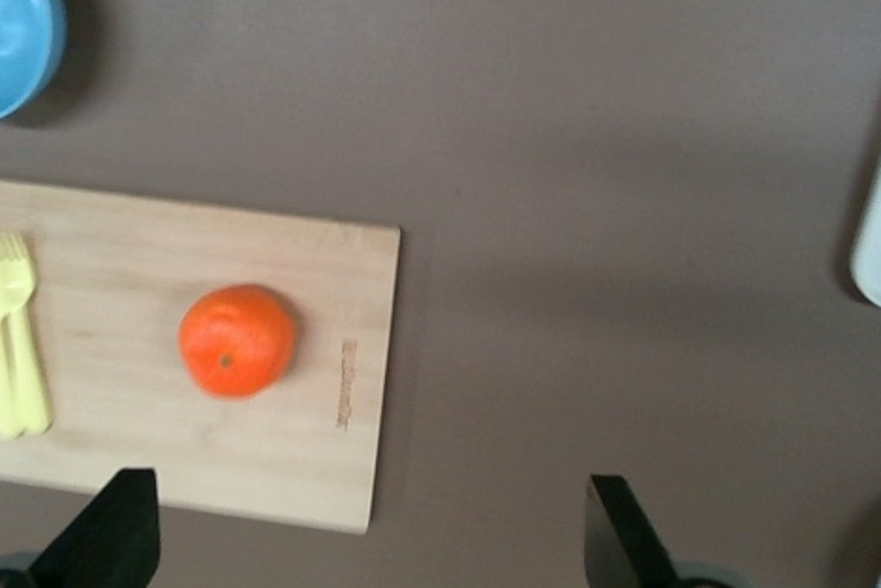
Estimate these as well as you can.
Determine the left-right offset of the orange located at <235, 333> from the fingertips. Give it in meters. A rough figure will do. Something like 0.11 m left.
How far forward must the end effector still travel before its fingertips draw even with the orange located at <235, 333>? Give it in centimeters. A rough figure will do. About 30 cm, forward only.
